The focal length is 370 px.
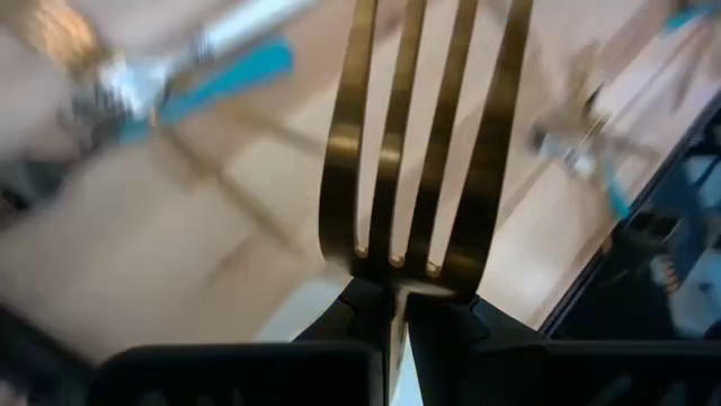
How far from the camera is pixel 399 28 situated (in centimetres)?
25.9

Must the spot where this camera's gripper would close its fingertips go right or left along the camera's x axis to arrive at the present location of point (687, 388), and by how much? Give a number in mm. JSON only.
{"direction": "right", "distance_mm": 22}

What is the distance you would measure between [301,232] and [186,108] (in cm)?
10.4

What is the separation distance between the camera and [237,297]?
0.236m

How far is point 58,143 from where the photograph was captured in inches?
7.20

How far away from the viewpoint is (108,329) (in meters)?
0.205

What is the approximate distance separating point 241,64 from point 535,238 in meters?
0.311

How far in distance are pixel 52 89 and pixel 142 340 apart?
143 millimetres

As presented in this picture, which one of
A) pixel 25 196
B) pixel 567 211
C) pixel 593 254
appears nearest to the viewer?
pixel 25 196

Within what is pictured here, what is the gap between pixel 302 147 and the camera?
243mm

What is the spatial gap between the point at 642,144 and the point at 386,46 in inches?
14.33

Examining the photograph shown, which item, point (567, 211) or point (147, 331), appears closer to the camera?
point (147, 331)

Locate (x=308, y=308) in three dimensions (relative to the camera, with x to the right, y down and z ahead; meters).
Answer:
(-0.040, 0.073, 0.261)

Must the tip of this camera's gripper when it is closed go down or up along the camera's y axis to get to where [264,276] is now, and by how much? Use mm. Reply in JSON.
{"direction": "down", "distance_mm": 28}

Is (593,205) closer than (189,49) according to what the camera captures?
No

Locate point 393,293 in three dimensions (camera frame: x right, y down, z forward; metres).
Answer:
(0.006, 0.019, 0.079)

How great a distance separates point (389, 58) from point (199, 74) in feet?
0.421

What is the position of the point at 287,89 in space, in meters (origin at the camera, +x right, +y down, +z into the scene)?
(-0.049, -0.074, 0.233)

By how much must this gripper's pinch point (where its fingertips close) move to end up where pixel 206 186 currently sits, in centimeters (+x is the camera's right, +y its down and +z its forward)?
(-10.4, -3.1, 10.9)

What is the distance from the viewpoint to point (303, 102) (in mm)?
238

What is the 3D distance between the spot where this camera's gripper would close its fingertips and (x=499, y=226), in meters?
0.257

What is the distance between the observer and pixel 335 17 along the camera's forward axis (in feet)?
0.788

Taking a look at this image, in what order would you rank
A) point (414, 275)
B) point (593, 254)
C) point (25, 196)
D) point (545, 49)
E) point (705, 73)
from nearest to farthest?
point (414, 275) → point (25, 196) → point (545, 49) → point (593, 254) → point (705, 73)

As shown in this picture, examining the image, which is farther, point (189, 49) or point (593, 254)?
point (593, 254)

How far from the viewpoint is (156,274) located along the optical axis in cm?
21.2

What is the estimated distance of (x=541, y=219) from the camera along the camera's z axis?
36.6 cm

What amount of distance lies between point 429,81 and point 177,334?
247mm
